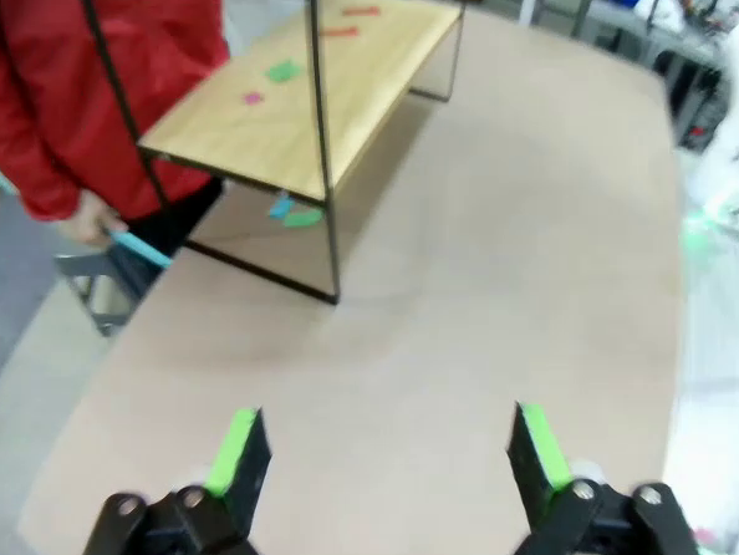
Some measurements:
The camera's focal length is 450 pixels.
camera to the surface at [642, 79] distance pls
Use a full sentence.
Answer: Seen from the camera, the surface at [642, 79] lies at a depth of 770 millimetres.
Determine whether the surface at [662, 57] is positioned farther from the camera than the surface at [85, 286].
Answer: Yes.
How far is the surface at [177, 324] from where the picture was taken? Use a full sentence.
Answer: The picture puts the surface at [177, 324] at a depth of 455 millimetres.
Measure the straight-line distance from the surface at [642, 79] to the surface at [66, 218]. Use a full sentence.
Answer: A straight line from the surface at [642, 79] to the surface at [66, 218] would be 1112 millimetres long.
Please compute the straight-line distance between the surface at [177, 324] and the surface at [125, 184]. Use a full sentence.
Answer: Measured point to point, the surface at [177, 324] and the surface at [125, 184] are 315 millimetres apart.
